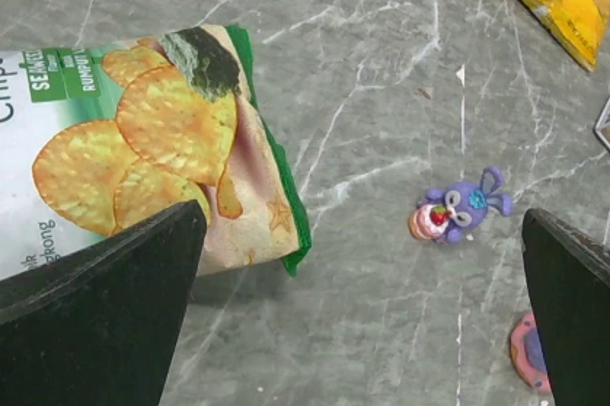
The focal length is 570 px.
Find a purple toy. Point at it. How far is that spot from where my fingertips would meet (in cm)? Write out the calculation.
Where the fingertips would meet: pixel (359, 217), depth ≈ 14.9 cm
Purple toy: pixel (447, 211), depth ≈ 43.2 cm
Forward = object depth - fingertip depth = 43.2 - 14.9 = 28.3 cm
Right of the fingertips ≈ 5.5 cm
Down from the fingertips ≈ 3.0 cm
Total distance = sqrt(forward^2 + right^2 + down^2) = sqrt(28.3^2 + 5.5^2 + 3.0^2) = 29.0 cm
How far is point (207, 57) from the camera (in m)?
0.33
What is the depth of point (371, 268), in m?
0.42
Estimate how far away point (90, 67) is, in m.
0.28
